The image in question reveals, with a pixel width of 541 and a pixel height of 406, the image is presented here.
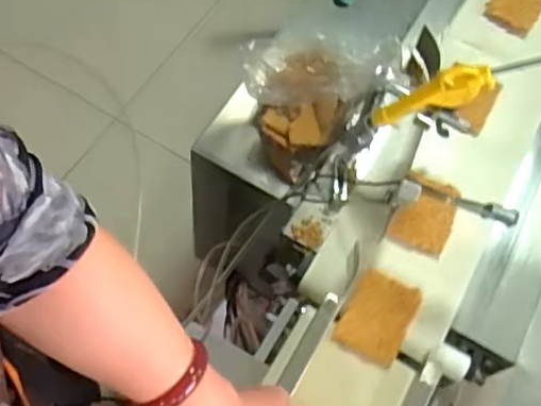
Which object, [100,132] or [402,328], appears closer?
[402,328]

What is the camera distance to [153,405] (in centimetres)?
44.8

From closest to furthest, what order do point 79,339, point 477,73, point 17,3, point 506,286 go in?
point 79,339 → point 477,73 → point 506,286 → point 17,3

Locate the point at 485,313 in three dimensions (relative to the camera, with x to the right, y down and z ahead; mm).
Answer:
(237, 121, 685)

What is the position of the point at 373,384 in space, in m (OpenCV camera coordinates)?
(0.106, 0.185, 0.639)

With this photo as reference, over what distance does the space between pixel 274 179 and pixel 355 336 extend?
27.3 centimetres

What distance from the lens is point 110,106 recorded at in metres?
1.508

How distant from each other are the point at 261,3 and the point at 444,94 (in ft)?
4.143

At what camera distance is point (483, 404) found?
655mm

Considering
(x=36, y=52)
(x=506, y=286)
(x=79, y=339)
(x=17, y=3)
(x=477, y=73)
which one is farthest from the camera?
(x=17, y=3)

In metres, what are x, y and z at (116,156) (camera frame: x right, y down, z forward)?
(-0.375, -0.113, 1.541)

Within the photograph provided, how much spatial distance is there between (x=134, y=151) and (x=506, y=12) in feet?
3.151

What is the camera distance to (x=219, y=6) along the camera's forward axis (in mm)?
1853

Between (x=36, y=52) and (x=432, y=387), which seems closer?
(x=432, y=387)

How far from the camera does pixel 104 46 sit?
1895 mm

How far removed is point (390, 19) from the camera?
0.924m

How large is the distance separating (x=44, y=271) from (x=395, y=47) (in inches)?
19.59

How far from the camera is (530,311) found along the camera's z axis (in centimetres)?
70.4

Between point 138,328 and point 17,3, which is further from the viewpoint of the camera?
point 17,3

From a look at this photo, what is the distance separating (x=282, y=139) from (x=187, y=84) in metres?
0.785

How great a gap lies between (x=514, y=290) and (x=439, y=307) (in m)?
0.106

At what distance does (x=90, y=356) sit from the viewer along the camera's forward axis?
421 millimetres

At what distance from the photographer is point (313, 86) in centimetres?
68.7
